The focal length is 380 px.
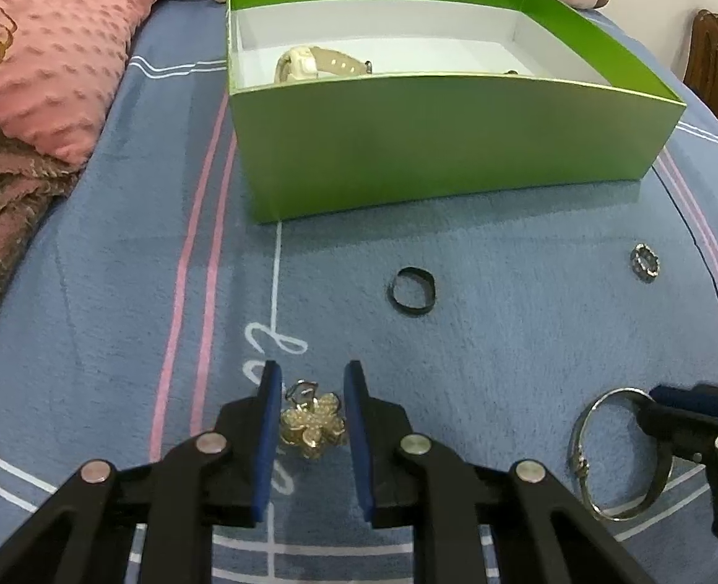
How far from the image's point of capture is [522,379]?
143 millimetres

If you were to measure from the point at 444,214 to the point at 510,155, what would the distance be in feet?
0.149

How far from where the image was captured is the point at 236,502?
0.213 ft

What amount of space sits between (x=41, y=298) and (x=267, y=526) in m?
0.152

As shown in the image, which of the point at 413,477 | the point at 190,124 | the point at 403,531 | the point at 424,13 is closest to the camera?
the point at 413,477

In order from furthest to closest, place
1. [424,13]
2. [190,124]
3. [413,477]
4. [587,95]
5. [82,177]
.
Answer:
1. [424,13]
2. [190,124]
3. [82,177]
4. [587,95]
5. [413,477]

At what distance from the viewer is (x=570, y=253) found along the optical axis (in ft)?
0.581

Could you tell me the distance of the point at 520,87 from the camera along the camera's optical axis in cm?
13.1

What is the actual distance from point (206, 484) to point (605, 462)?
15.4cm

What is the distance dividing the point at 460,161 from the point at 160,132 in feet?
0.597

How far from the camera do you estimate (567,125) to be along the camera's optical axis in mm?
155

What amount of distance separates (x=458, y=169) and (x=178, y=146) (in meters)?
0.160

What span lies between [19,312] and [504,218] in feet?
0.843

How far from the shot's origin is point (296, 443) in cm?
12.2

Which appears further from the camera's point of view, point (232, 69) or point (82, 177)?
point (82, 177)

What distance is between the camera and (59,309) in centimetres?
14.0

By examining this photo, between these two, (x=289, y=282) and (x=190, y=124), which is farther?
(x=190, y=124)

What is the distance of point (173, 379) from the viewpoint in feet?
0.434

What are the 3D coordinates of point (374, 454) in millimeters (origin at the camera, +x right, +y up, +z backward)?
(4, -36, -80)

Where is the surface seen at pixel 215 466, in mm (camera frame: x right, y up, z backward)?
(-30, -38, -72)

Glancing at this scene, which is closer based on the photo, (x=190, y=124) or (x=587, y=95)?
(x=587, y=95)

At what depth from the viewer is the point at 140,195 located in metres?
0.177

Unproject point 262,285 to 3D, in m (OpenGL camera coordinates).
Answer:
(-0.040, 0.003, -0.156)
